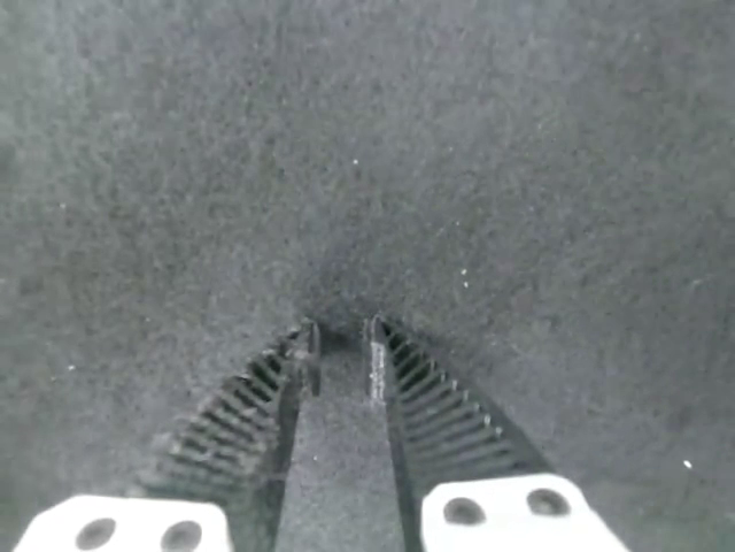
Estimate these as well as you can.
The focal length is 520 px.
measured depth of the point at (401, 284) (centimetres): 12
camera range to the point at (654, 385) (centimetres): 13
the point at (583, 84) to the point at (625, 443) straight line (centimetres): 9
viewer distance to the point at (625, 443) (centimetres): 13
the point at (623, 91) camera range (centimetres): 11
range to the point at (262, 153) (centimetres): 11
